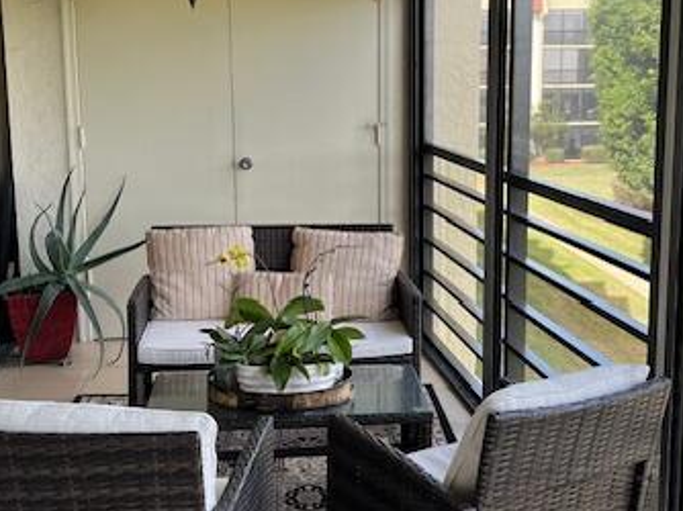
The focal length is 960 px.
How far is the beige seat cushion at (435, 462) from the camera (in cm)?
233.2
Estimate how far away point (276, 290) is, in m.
3.672
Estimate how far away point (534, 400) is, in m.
1.838
